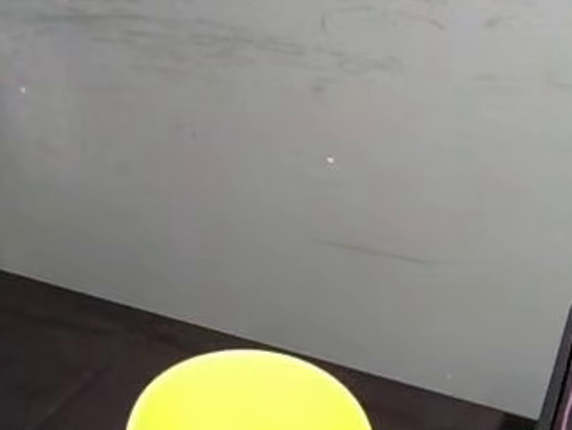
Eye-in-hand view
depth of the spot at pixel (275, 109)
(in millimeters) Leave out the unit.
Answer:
713
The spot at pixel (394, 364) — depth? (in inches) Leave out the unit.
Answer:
30.0
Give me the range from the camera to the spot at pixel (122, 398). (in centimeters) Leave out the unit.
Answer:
42.5
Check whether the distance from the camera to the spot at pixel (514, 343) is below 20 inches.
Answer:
No
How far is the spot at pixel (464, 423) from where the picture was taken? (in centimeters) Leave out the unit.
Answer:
41.5
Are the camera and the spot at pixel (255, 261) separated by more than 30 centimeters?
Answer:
Yes
